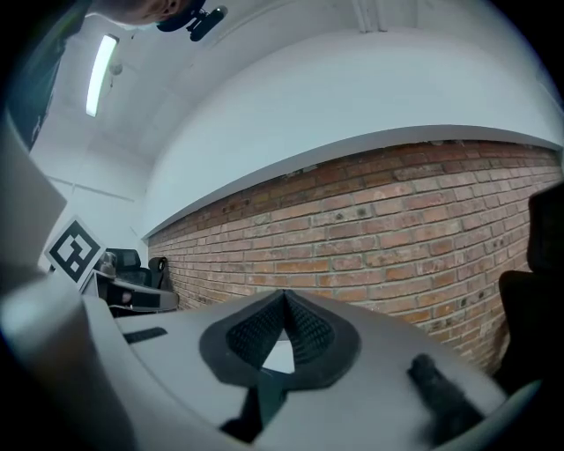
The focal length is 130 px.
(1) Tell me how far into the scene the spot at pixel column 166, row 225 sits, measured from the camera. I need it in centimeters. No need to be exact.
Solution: 114 centimeters
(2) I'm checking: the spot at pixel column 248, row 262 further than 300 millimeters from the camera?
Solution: yes
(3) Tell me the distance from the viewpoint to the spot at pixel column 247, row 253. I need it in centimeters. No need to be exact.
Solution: 66 centimeters
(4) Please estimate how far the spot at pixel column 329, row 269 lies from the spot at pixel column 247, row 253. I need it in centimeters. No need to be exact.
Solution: 40 centimeters
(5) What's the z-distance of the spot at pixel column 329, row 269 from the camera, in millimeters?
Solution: 475 millimeters
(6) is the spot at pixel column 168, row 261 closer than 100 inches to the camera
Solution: yes
